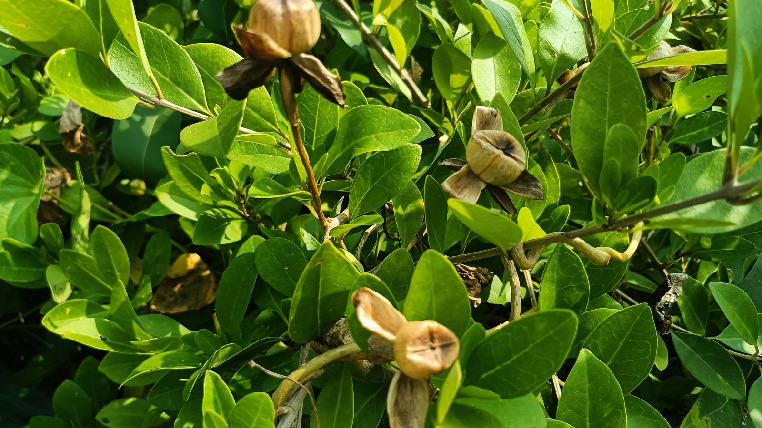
### How far is the dried seed pod @ 425,348 to the cracked seed pod @ 491,163?
The actual distance between the dried seed pod @ 425,348 and the cracked seed pod @ 491,163 is close to 0.075 m.

### What would you say the width of the glossy green leaf @ 605,109 is?
The real width of the glossy green leaf @ 605,109 is roughly 0.025 m.

### Pick the farther one: the glossy green leaf @ 605,109 or the branch @ 193,112.
In this photo, of the glossy green leaf @ 605,109 and the branch @ 193,112, the more distant one is the branch.

### What length does the glossy green leaf @ 605,109 have?
The maximum extent of the glossy green leaf @ 605,109 is roughly 0.048 m.

### Give your best guess for how wide the branch @ 193,112 is.
For the branch @ 193,112, the width is 0.002 m.

